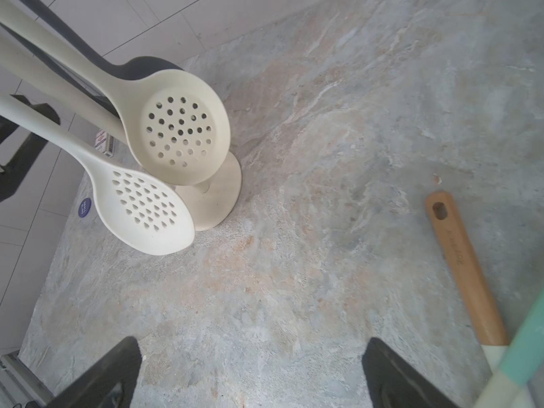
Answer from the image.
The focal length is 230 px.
What's the depth of point (370, 45) in this frame? No need to be exact. Answer: It's 346 mm away.
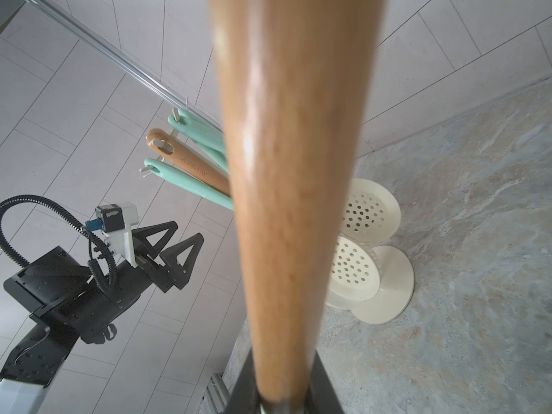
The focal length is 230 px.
What's the depth of point (162, 168) in this frame? No need to be exact. Answer: It's 246 mm away.
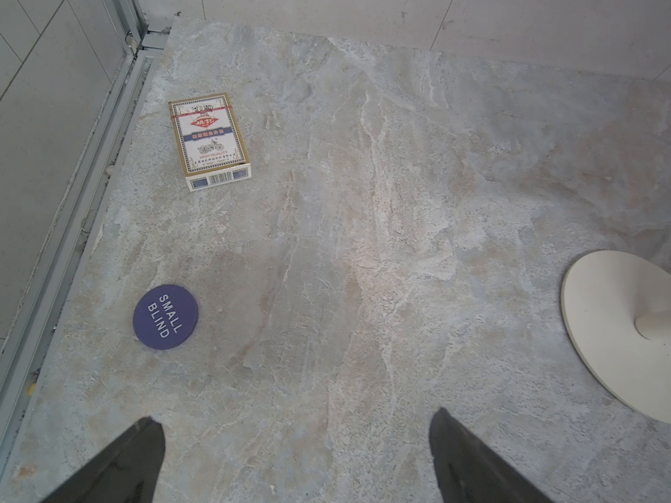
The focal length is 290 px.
What's the depth of point (63, 186) in this frame? No need to be exact. Answer: It's 267 mm away.
